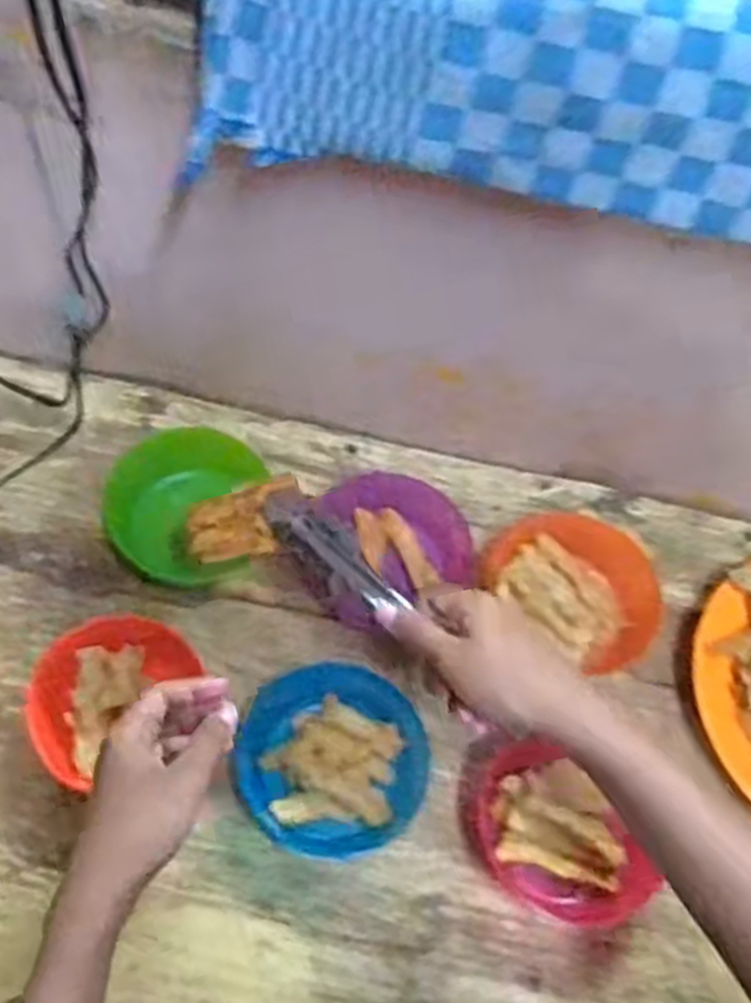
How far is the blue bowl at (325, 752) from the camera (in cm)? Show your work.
Opposite edges: (230, 762), (431, 762)
Actual size ≈ 13.0 cm
Size in the image = 431 - 230 = 201 px
Focal length ≈ 960 px
Depth = focal length × actual size / size in the image = 960 × 13.0 / 201 = 62.1 cm
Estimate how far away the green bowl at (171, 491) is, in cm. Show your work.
Opposite edges: (107, 478), (269, 478)
Actual size ≈ 11.7 cm
Size in the image = 269 - 107 = 162 px
Depth = focal length × actual size / size in the image = 960 × 11.7 / 162 = 69.3 cm
